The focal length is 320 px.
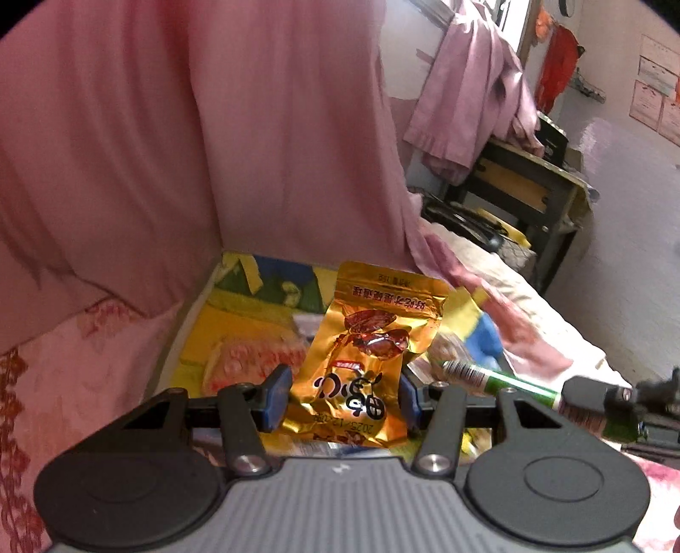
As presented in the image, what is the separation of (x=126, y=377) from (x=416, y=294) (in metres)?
0.24

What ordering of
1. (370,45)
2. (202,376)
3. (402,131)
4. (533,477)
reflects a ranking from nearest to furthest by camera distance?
(533,477) → (202,376) → (370,45) → (402,131)

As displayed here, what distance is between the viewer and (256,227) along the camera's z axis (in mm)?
431

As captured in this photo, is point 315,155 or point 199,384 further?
point 315,155

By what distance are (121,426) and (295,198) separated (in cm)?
41.9

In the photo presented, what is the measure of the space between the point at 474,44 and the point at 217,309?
2.594 ft

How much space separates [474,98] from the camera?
1.953 ft

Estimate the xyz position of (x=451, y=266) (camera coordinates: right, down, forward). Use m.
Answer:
(0.171, -0.046, 0.475)

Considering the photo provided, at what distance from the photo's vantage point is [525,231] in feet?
2.37

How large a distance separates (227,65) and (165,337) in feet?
0.94

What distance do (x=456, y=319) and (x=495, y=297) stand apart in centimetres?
7.3

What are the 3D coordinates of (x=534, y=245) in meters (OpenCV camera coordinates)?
(0.502, -0.134, 0.709)

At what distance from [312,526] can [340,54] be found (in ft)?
1.43

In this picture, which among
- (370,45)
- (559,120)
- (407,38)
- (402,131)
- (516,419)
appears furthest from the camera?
(559,120)

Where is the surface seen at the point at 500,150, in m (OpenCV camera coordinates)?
(0.432, -0.401, 0.722)

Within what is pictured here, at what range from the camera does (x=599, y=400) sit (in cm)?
11.2

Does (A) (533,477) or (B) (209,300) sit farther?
(B) (209,300)

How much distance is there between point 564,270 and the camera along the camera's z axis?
1508mm

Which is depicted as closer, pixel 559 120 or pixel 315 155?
pixel 315 155

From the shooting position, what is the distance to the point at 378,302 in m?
0.16

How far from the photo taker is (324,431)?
122 mm

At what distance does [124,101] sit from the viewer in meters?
0.23

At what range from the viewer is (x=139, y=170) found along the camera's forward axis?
295 mm
